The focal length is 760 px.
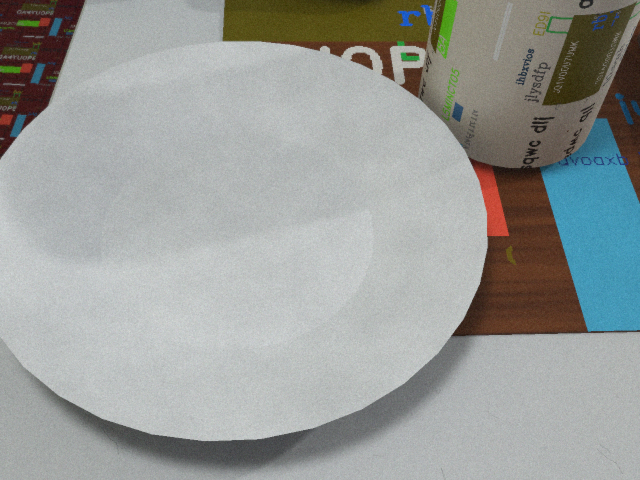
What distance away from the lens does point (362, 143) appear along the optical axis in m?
0.300

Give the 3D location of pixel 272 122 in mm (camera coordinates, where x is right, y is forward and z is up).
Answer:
(-19, 310, 48)

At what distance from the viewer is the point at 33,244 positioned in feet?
0.853

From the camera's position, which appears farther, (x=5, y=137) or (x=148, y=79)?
(x=5, y=137)

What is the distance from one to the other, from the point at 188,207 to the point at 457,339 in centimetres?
10.9

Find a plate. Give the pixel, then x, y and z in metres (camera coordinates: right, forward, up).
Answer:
(235, 240), at (-0.031, 0.276, 0.000)

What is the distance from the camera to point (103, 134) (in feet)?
0.967

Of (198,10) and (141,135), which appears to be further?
(198,10)

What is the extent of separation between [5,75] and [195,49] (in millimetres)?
1574

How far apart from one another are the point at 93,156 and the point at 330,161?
91mm

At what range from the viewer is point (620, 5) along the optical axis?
244 mm

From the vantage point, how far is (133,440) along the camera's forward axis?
9.25 inches

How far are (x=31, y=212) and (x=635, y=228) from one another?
22.3 cm

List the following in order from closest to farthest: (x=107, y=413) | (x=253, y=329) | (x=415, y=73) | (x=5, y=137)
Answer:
(x=107, y=413), (x=253, y=329), (x=415, y=73), (x=5, y=137)

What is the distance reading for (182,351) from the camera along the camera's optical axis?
246mm

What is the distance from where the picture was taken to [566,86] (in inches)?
10.52

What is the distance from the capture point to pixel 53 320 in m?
0.242

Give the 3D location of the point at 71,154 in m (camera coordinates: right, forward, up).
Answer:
(-0.093, 0.286, 0.032)
